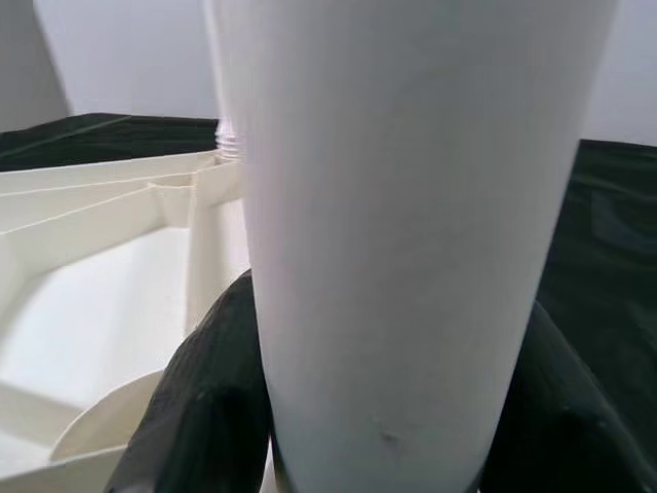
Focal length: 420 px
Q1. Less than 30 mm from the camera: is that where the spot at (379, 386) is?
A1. No.

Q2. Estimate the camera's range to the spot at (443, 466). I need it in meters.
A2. Roughly 0.057 m.

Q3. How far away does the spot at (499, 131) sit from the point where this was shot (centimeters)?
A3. Roughly 4.5 cm.

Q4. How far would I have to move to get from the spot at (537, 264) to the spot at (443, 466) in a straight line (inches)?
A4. Roughly 1.2 in.

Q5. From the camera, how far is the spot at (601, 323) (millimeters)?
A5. Roughly 210 mm.

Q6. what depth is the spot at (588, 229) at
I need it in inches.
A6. Roughly 11.9 in.

